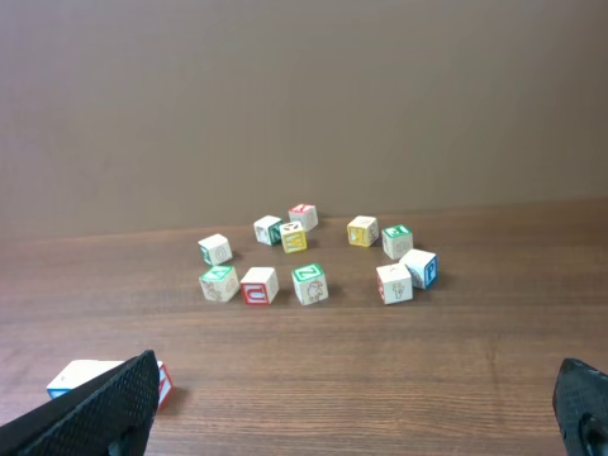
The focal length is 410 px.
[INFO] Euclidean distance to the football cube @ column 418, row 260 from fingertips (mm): 353
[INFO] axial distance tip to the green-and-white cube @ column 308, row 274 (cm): 30.9
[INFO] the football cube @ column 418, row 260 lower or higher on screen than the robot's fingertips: higher
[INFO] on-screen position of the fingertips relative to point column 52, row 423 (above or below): above
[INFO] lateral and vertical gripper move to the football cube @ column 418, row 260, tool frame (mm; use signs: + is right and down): (64, 145)
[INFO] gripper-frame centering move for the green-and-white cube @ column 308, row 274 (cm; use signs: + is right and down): (-5.4, 15.9)
